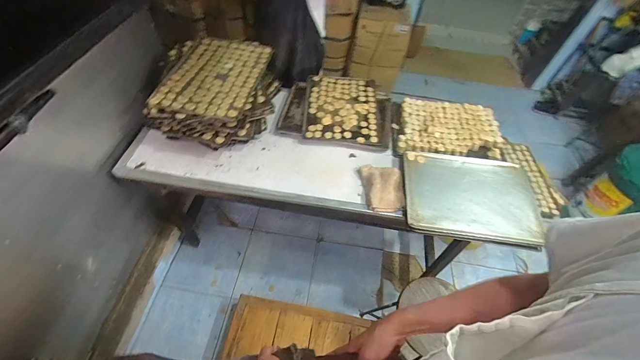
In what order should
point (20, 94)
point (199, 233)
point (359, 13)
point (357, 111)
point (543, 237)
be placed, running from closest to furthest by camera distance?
point (20, 94), point (543, 237), point (357, 111), point (199, 233), point (359, 13)

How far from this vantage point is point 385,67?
8.464 ft

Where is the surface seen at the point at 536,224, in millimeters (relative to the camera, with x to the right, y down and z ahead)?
(731, 152, 964)

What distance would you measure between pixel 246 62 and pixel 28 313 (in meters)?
1.325

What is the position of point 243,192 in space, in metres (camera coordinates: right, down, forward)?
(-0.279, 0.045, 1.036)

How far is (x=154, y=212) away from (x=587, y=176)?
2.800m

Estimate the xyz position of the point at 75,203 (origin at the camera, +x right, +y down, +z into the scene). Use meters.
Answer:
(-1.055, 0.102, 1.232)

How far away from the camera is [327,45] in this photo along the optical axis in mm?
2380

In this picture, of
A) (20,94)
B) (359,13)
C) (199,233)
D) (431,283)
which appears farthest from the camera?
(359,13)

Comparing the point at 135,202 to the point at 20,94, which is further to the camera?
the point at 135,202

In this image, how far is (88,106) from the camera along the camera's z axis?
1223 mm

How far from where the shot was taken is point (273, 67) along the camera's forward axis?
1581 millimetres

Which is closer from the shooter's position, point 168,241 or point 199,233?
point 168,241

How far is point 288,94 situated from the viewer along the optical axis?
134.5 cm

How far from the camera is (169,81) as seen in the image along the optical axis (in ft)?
3.587

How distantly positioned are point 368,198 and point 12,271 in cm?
139.5

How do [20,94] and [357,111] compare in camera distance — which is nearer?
[20,94]

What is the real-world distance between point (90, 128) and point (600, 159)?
9.853ft

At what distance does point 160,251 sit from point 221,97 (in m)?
0.955

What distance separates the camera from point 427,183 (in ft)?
3.452

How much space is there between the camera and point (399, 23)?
7.368 feet

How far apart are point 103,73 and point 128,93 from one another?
0.128 meters

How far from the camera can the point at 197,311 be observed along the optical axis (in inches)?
61.40
